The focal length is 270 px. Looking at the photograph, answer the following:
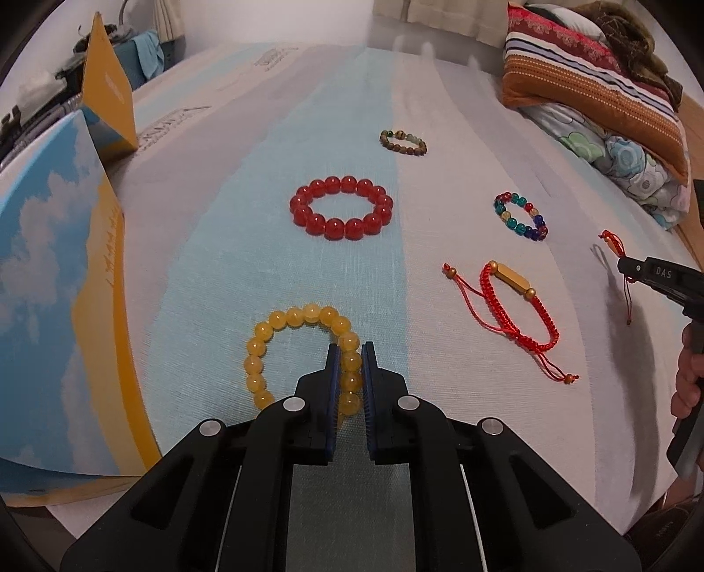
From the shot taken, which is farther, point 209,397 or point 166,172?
point 166,172

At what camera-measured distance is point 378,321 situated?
148 millimetres

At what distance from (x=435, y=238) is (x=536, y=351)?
0.107m

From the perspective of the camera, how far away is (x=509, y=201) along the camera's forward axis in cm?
23.7

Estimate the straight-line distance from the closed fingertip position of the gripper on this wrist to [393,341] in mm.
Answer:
27

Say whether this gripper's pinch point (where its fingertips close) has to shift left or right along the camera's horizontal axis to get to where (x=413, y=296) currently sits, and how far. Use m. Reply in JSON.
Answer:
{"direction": "right", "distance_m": 0.038}

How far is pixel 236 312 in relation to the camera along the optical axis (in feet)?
0.469

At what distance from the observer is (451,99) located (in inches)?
18.99

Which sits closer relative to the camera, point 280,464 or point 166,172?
point 280,464

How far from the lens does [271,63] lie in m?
0.576

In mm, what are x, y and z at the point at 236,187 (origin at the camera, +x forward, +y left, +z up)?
(206, 97, 87)

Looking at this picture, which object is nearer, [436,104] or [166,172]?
[166,172]

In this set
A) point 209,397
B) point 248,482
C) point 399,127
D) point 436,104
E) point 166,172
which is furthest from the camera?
point 436,104

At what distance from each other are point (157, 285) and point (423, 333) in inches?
6.73

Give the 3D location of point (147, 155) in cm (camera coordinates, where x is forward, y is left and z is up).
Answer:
(24.8, 26.6, 17.5)

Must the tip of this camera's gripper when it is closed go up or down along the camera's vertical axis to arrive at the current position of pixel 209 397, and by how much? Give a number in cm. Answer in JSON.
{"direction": "down", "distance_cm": 2.0}

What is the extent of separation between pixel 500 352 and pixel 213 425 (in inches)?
5.97

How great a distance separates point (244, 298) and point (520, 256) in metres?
0.209

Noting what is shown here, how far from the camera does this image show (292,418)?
0.224 feet

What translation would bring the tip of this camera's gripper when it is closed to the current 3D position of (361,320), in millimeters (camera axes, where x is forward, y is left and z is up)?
(17, -7, 18)

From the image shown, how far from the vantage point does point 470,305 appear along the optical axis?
0.157 m

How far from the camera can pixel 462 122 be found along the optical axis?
0.387m

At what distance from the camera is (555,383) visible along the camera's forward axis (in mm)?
132

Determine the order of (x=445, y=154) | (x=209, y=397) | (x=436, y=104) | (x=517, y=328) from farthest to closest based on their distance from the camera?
(x=436, y=104)
(x=445, y=154)
(x=517, y=328)
(x=209, y=397)

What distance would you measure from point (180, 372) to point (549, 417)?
218 mm

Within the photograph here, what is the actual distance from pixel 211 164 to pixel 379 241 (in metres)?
0.193

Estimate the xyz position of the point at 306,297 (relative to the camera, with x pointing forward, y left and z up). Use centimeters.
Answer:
(15.3, 2.5, -0.4)
